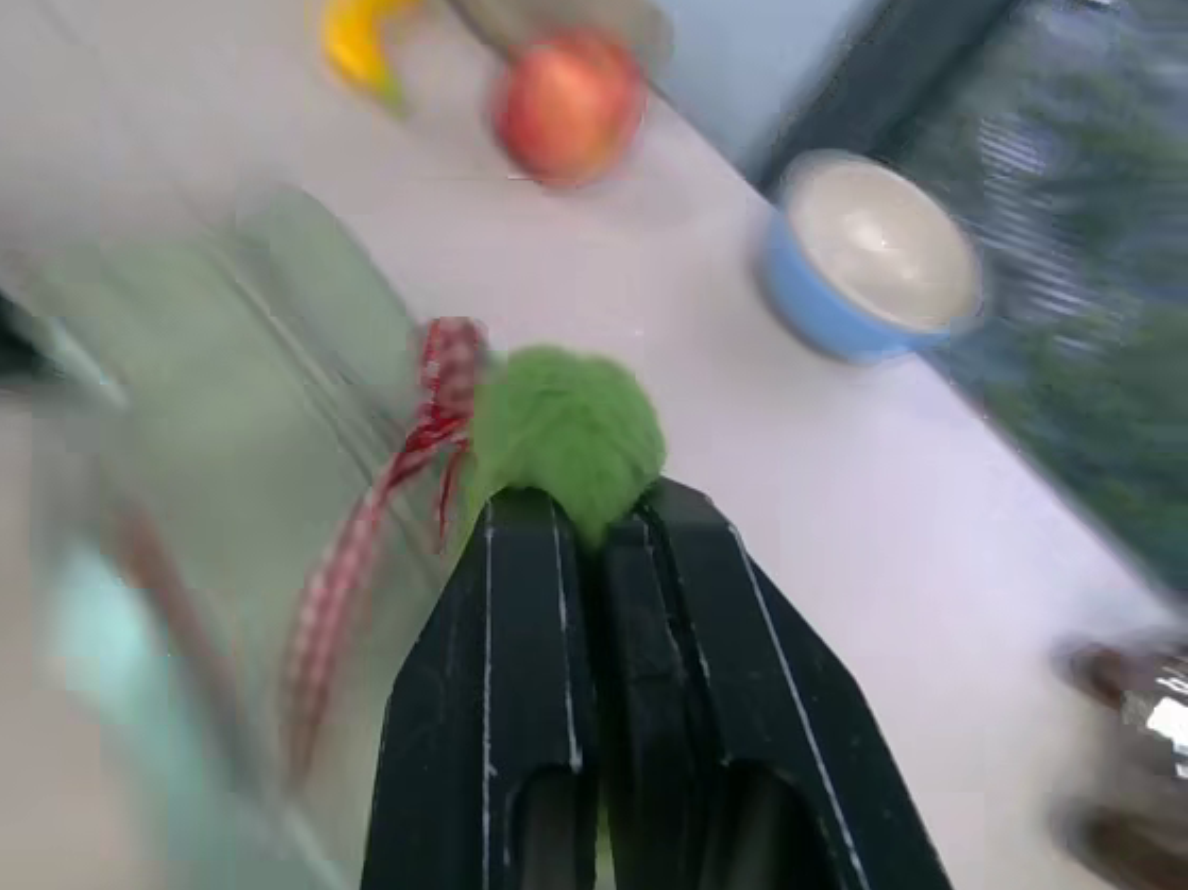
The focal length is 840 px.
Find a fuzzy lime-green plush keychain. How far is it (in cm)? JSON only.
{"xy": [566, 423], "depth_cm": 9.1}
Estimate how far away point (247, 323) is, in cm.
34.1
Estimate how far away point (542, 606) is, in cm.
6.9
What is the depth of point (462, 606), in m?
0.070
